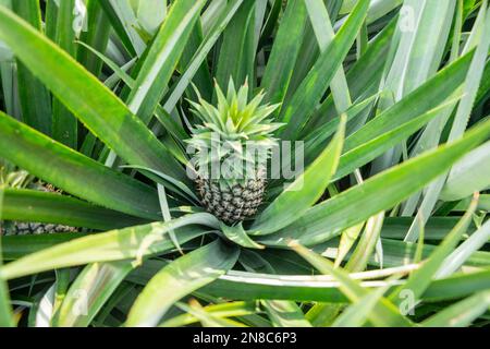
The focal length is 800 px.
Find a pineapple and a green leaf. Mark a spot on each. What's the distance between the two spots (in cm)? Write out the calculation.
Pineapple: at (232, 152), depth ≈ 122.0 cm
Green leaf: at (415, 103), depth ≈ 126.6 cm
Offset across the image ≈ 29.9 cm
Depth offset = 126.6 - 122.0 = 4.6 cm
Total distance = √(offset across the image² + depth offset²) = √(29.9² + 4.6²) = 30.3 cm
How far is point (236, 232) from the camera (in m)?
1.259
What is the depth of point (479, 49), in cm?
123.9
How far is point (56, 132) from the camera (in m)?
1.306
